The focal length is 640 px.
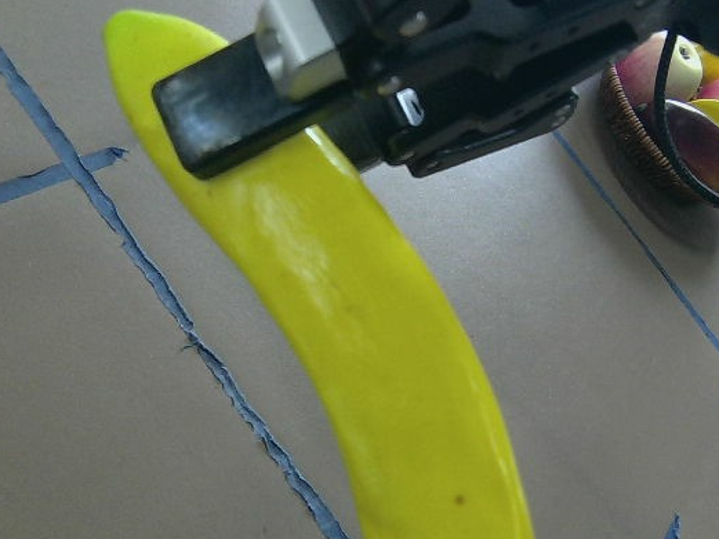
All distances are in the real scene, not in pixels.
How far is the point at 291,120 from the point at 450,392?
0.216 feet

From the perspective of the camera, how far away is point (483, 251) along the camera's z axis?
0.46 m

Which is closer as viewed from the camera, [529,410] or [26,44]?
[26,44]

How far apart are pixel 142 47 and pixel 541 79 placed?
10.1cm

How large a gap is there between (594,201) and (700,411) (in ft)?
0.64

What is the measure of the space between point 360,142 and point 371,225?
41mm

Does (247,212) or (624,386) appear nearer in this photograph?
(247,212)

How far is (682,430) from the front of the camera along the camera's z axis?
48.7 cm

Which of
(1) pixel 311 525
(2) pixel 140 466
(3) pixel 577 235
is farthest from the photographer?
(3) pixel 577 235

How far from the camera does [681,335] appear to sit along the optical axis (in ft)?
1.77

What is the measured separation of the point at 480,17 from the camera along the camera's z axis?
124 mm

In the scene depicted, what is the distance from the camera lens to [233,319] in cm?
34.3

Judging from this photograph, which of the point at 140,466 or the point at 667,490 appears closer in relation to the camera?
the point at 140,466

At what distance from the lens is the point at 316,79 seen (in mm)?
128

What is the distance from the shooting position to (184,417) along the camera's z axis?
0.31 m

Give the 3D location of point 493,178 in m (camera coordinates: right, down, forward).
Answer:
(0.106, -0.072, 0.504)

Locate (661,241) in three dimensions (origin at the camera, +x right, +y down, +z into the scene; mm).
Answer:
(281, -26, 588)

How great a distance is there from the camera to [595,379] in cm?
46.2

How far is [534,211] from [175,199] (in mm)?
287

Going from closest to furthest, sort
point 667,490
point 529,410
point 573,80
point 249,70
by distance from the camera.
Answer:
point 249,70 → point 573,80 → point 529,410 → point 667,490

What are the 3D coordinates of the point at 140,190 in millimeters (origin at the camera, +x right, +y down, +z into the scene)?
(-118, -42, 349)

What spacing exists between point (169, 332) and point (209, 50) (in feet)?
0.67

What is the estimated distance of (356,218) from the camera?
139 mm
